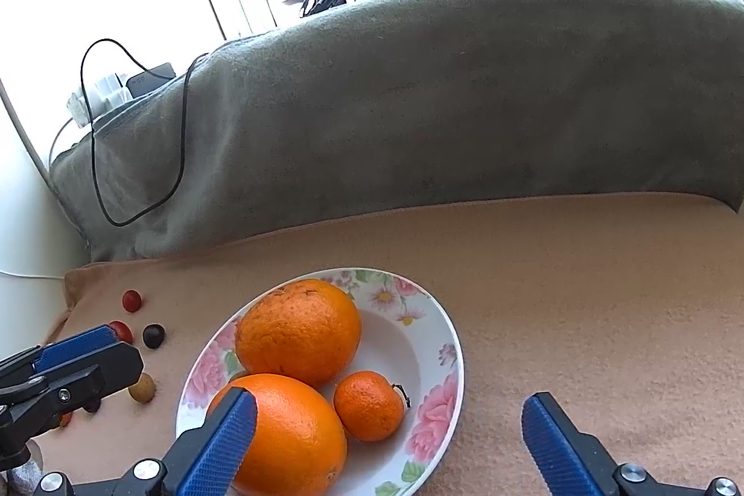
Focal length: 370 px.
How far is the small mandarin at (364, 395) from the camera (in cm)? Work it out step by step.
Physical size ≈ 3.7 cm
Endpoints: (353, 373), (387, 438)
Apparent size = sqrt((387 - 353)^2 + (438 - 373)^2) = 73 px
Depth = focal length * physical size / apparent size = 370 * 3.7 / 73 = 18.8 cm
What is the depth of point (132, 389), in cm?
25.4
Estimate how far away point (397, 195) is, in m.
0.308
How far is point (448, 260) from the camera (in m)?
0.271
